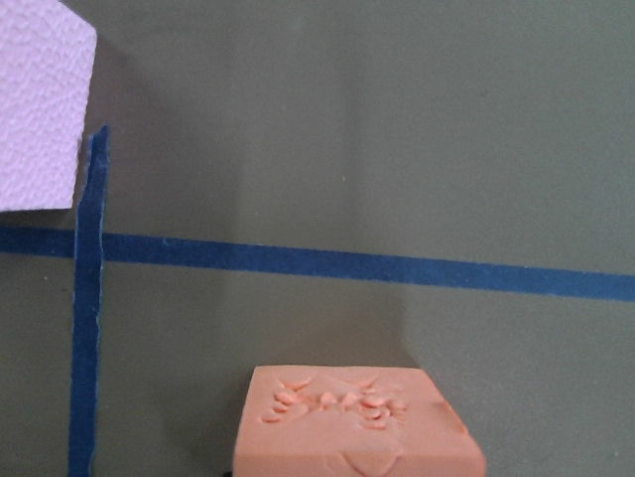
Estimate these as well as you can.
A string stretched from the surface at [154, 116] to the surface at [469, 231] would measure 11.9 centimetres.
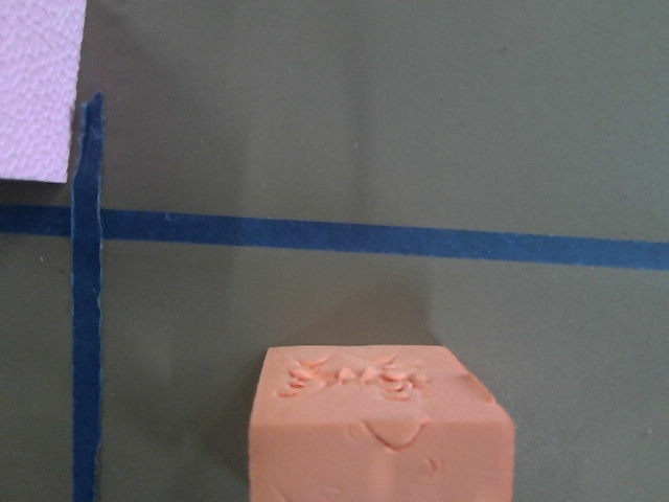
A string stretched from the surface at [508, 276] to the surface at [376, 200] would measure 5.4 centimetres.
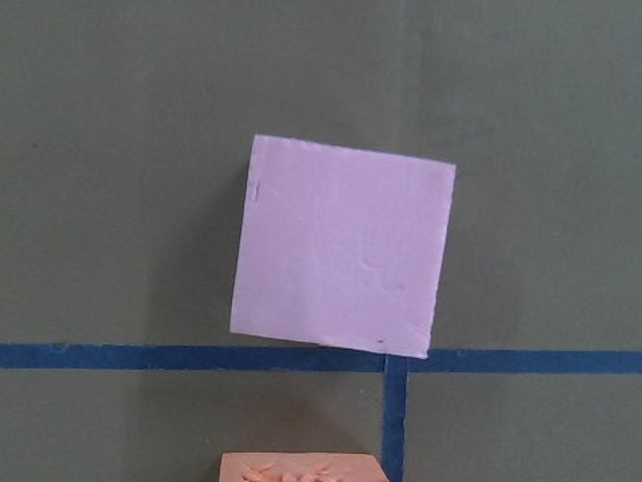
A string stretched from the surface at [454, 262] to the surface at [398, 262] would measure 7.1 centimetres.
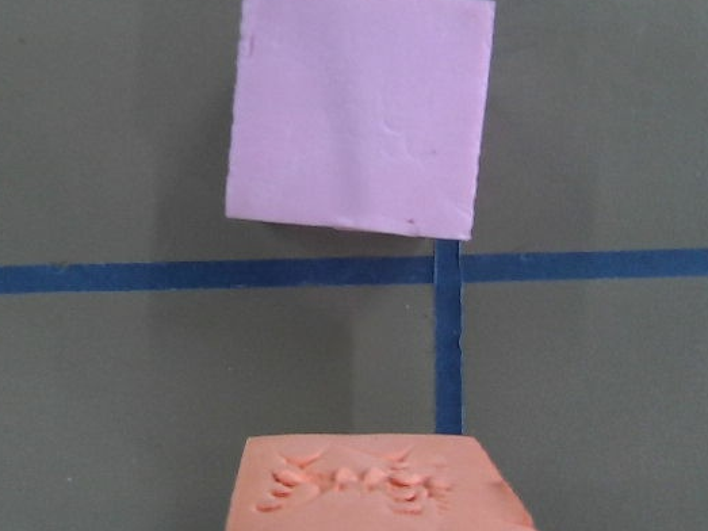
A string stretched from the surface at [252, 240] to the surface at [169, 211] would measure 3.0 centimetres.
